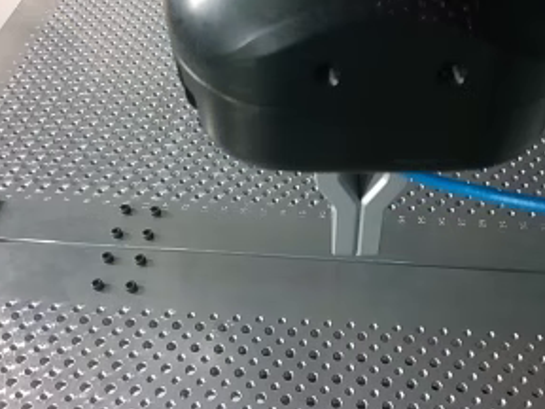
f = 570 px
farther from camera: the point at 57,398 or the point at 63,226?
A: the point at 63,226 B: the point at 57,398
A: the point at 63,226
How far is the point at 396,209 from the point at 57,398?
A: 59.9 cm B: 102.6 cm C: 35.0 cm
C: 35.0 cm
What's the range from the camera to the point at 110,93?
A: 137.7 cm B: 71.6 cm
B: 71.6 cm
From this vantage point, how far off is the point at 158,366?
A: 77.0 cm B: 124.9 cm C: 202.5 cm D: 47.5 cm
D: 47.5 cm
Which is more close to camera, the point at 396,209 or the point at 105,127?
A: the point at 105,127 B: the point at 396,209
B: the point at 396,209
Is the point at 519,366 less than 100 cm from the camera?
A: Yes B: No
A: Yes
